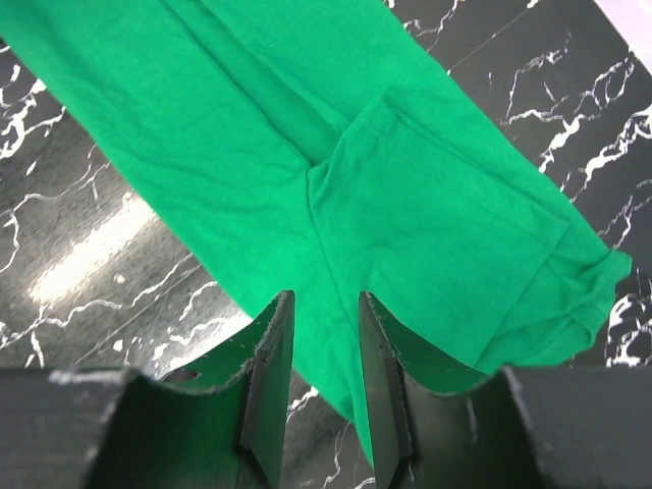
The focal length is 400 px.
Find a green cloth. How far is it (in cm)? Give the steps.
Position in the image: (295, 138)
Opposite edges: (200, 258), (429, 57)
Apparent size = sqrt((429 - 200)^2 + (258 - 57)^2) = 305 px
Real size: about 22.7 cm
Distance = focal length * real size / apparent size = 400 * 22.7 / 305 = 29.8 cm
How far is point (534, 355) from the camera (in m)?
0.302
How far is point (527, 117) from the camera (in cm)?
30.3
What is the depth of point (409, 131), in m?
0.296
